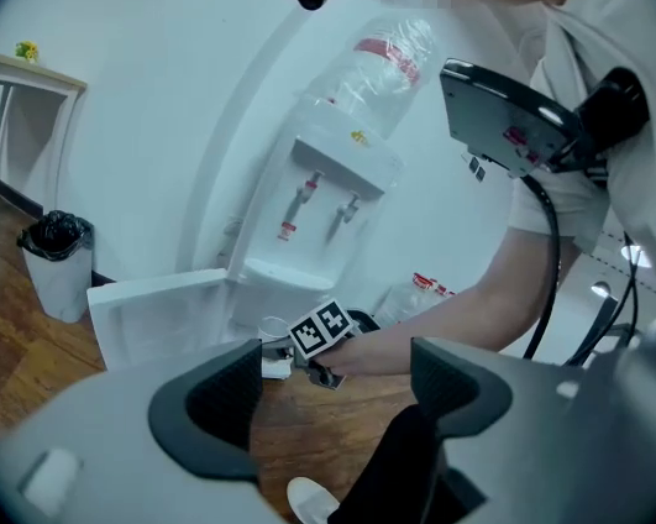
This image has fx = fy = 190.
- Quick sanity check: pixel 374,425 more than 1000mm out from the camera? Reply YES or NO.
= NO.
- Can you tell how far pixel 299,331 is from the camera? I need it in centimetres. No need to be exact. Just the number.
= 29
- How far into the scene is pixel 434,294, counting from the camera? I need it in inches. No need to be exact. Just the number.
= 44
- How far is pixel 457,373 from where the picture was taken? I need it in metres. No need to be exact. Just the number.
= 0.05
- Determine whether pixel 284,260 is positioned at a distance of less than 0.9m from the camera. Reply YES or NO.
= YES.
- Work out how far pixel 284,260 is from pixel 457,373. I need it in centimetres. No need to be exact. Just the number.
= 44
